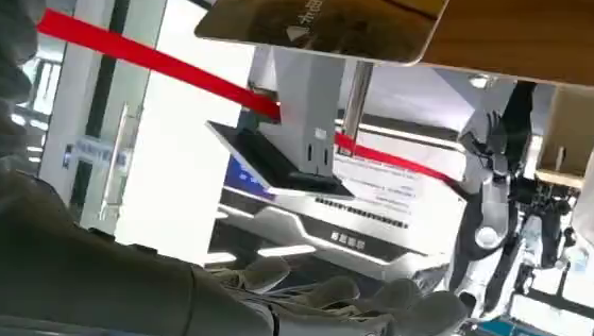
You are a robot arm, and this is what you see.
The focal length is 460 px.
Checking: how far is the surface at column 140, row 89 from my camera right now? It's roughly 3.256m from the lens.
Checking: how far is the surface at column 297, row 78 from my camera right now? It's roughly 1.372m from the lens.
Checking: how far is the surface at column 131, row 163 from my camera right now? It's roughly 3.287m from the lens.
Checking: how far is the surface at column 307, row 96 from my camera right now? It's roughly 1.348m from the lens.
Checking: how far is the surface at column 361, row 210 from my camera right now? It's roughly 7.827m from the lens.
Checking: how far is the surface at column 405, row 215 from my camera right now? It's roughly 7.350m from the lens.
